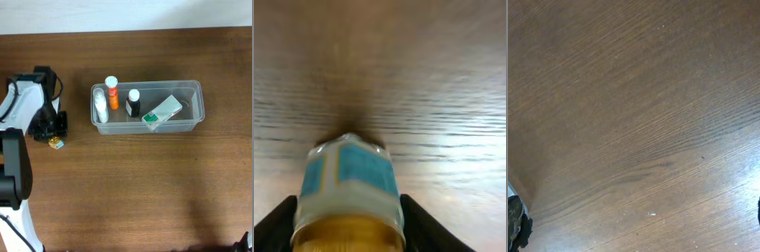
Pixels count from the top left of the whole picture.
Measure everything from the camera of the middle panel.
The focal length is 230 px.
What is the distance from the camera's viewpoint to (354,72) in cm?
9.1

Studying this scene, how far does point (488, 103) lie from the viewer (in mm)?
105

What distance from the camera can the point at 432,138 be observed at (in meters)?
0.113

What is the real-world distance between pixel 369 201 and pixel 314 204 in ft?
0.059

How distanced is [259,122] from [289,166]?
2.9cm

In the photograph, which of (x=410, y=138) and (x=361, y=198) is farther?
(x=410, y=138)

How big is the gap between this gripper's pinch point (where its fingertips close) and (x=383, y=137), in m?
0.036

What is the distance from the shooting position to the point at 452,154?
4.71 inches

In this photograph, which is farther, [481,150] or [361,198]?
[481,150]

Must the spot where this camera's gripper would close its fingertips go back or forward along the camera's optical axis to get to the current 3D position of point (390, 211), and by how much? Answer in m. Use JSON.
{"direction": "back", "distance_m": 0.019}

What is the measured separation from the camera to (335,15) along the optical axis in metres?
0.079

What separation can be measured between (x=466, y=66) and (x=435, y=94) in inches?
0.61

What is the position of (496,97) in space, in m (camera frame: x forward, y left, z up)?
(0.104, -0.049, 0.012)

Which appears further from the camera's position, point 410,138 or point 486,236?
point 486,236

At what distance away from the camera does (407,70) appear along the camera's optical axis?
0.304 ft

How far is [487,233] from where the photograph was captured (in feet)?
0.538

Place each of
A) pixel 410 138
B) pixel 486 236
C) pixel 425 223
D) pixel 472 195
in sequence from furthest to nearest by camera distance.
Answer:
pixel 486 236 → pixel 472 195 → pixel 410 138 → pixel 425 223

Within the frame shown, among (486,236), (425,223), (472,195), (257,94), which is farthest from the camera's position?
(486,236)

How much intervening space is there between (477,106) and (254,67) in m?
0.095

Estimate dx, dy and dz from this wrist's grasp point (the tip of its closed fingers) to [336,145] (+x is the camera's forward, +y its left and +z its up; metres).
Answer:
(0.001, 0.005, 0.025)

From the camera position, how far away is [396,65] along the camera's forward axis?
9.1 centimetres

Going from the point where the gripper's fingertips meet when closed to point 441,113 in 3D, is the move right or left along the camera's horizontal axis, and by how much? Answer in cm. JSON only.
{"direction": "right", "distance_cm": 4.0}

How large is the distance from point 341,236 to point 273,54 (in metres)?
0.069

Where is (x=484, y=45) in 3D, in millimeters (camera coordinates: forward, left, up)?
(90, -39, 30)

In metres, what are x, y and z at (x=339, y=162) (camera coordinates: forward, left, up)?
(0.085, 0.015, -0.014)

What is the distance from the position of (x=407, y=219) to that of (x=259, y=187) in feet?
0.290

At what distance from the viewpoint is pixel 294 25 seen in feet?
0.258
